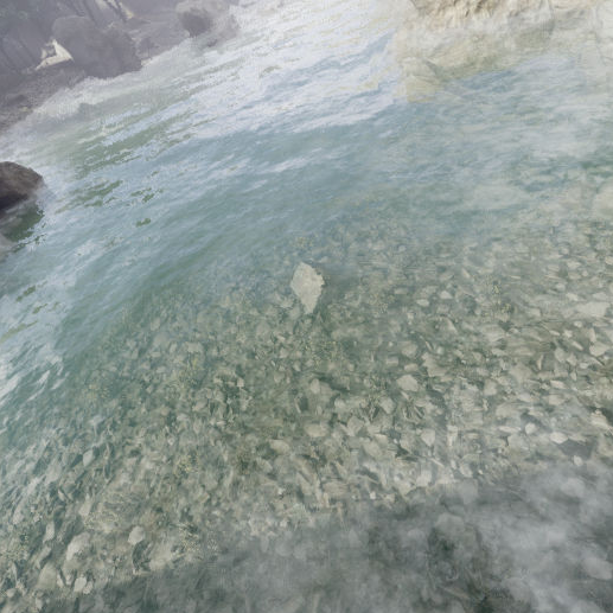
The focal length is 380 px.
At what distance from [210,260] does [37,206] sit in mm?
6097

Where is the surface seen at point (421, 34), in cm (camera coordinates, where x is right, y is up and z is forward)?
(270, 641, 884)

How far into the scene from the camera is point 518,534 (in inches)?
110

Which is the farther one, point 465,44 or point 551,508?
point 465,44

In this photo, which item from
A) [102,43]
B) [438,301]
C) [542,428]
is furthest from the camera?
[102,43]

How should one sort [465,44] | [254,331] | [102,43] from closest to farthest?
[254,331]
[465,44]
[102,43]

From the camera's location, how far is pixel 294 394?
13.9 ft

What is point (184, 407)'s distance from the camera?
4628mm

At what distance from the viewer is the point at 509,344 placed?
3873mm

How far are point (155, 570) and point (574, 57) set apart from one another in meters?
10.3

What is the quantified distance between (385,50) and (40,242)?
10019 millimetres

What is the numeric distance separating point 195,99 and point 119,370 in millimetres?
15802

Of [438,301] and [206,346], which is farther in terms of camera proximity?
[206,346]

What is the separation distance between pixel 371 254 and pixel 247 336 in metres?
2.14

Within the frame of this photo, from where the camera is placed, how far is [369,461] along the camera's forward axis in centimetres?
348

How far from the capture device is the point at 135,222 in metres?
9.04

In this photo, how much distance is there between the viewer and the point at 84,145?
1534 cm

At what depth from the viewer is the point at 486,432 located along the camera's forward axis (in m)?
3.36

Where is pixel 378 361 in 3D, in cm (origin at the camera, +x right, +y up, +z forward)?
(79, -59, 423)

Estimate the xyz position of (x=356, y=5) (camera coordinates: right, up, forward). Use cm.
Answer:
(266, 1630, 2007)

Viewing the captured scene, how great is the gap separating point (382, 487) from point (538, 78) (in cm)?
842

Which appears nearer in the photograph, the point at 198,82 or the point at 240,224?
the point at 240,224

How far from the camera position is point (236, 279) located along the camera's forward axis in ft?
20.0
